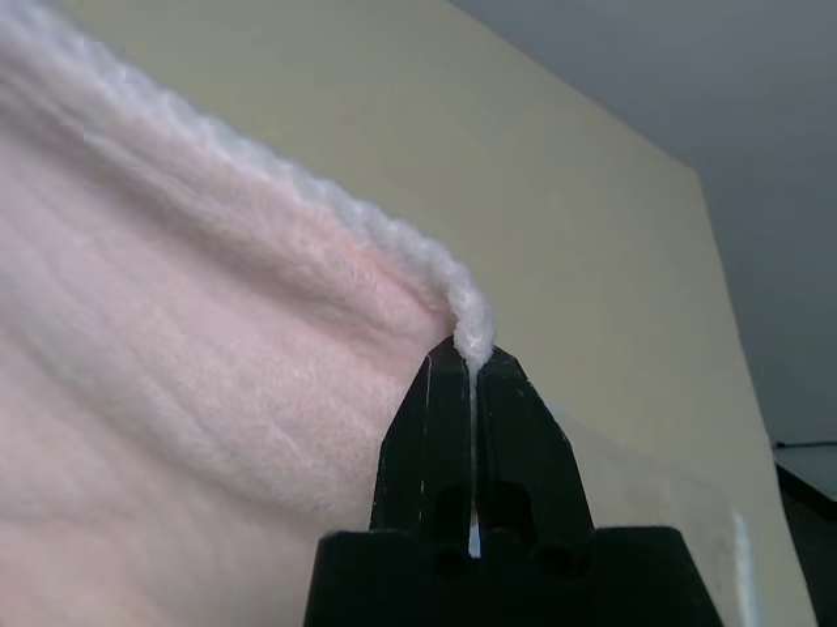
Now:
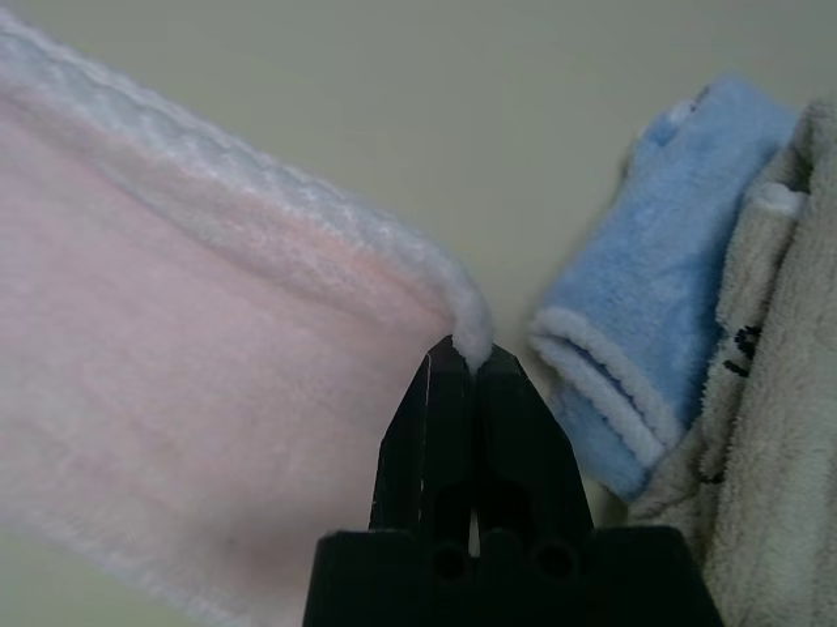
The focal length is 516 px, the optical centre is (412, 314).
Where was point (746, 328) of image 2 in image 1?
out of view
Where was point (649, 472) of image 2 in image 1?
out of view
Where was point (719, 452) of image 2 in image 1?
out of view
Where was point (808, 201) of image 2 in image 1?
hidden
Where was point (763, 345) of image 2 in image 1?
out of view
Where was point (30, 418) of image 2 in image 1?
out of view
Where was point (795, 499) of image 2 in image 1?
out of view
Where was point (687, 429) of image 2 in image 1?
out of view
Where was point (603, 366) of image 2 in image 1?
out of view
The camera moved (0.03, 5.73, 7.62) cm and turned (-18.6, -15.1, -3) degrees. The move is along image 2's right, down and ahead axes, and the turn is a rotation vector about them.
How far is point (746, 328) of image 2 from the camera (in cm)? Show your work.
In image 1: out of view, so can't triangulate
Estimated depth ≈ 13.8 cm
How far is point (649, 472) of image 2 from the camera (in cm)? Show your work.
In image 1: out of view, so can't triangulate
Estimated depth ≈ 15.3 cm
